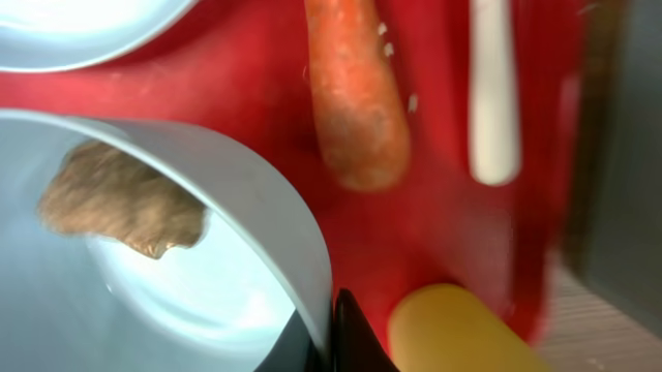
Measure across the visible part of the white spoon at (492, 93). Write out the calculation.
Physical span ≈ 2.2 cm
Edges: (469, 93), (517, 93)
Span in pixels = 517 - 469 = 48 px
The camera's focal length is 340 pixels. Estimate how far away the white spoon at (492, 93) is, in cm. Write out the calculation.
Distance from the camera = focal length · physical span / span in pixels = 340 · 2.2 / 48 = 15.6 cm
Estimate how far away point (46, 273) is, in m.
0.112
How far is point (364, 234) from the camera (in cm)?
17.7
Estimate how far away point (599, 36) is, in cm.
15.1
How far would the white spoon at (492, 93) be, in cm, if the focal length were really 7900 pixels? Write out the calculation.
Distance from the camera = focal length · physical span / span in pixels = 7900 · 2.2 / 48 = 362.1 cm
